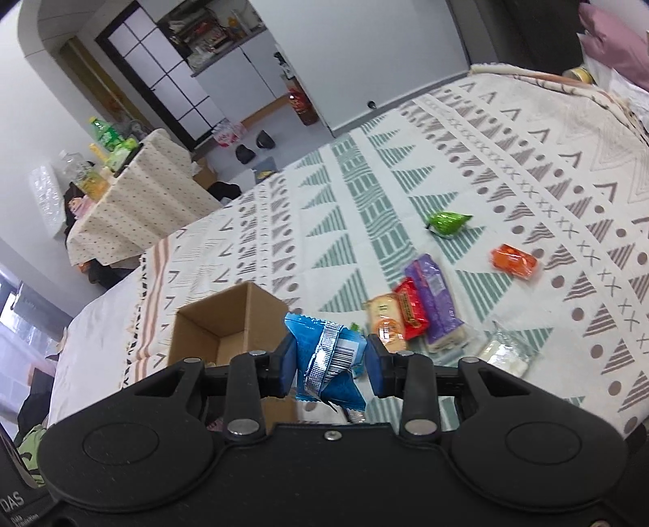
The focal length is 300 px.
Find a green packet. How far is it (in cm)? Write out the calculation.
Pixel: (448, 222)
Opposite edges: (449, 236), (450, 211)
Size in pixels = sqrt((450 - 449)^2 + (236 - 211)^2) = 25 px
Physical size ≈ 3.2 cm
Depth = focal length * physical size / size in pixels = 300 * 3.2 / 25 = 38.4 cm
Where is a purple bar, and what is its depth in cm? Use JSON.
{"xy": [436, 302], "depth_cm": 31.3}
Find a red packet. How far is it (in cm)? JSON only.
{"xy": [412, 314], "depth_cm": 31.4}
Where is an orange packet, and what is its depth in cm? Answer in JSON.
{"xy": [513, 260], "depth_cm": 30.0}
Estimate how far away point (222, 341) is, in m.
0.461
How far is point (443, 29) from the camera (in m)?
1.198
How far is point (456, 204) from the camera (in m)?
0.416
